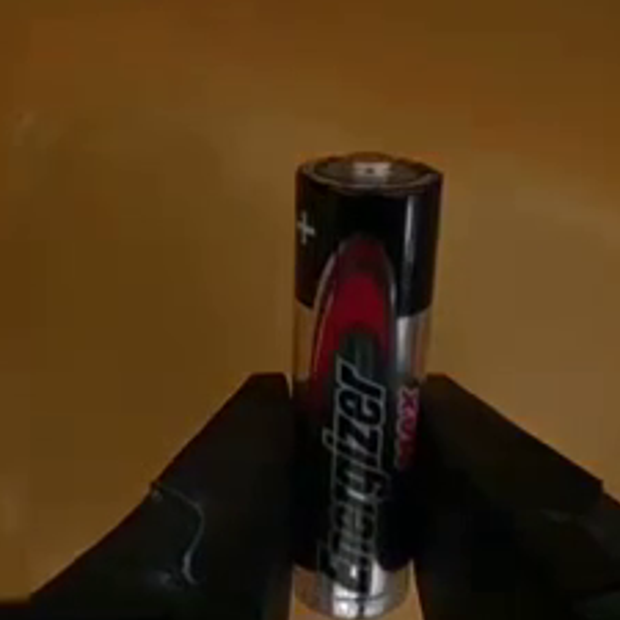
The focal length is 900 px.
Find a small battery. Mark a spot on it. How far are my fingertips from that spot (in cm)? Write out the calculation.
Where the fingertips would meet: at (345, 407), depth ≈ 10.9 cm
Small battery: at (365, 194), depth ≈ 8.3 cm
Forward = object depth - fingertip depth = 8.3 - 10.9 = -2.6 cm
Right of the fingertips ≈ -0.1 cm
Down from the fingertips ≈ -2.4 cm
Straight-line distance = sqrt(forward^2 + right^2 + down^2) = sqrt((-2.6)^2 + (-0.1)^2 + (-2.4)^2) = 3.5 cm
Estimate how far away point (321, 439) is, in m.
0.09
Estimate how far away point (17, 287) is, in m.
0.12
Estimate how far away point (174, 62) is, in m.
0.12
